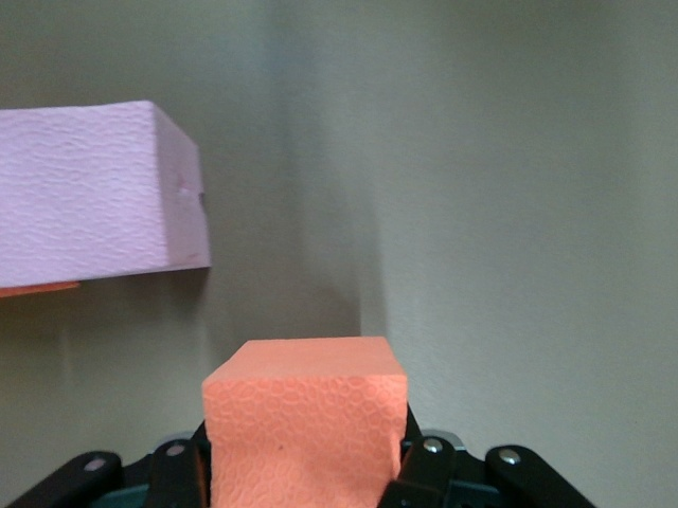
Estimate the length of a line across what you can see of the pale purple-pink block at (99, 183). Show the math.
Real span ~ 5.9 cm
Edge pixels: (94, 106), (105, 276)
Apparent span = sqrt((105 - 94)**2 + (276 - 106)**2) = 170 px
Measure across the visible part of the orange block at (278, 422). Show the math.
Real span ~ 5.5 cm
Edge pixels: (206, 422), (405, 422)
Apparent span = 405 - 206 = 199 px
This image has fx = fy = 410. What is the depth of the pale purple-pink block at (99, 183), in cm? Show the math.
Depth = focal length * real span / apparent span = 410 * 5.9 / 170 = 14.2 cm
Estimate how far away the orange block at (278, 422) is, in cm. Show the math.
Depth = focal length * real span / apparent span = 410 * 5.5 / 199 = 11.3 cm
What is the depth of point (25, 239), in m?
0.137
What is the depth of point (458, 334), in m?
0.212
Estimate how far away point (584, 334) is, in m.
0.218
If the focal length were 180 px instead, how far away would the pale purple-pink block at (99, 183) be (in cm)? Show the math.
Depth = focal length * real span / apparent span = 180 * 5.9 / 170 = 6.2 cm
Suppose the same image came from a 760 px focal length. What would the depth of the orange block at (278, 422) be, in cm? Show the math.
Depth = focal length * real span / apparent span = 760 * 5.5 / 199 = 21.0 cm
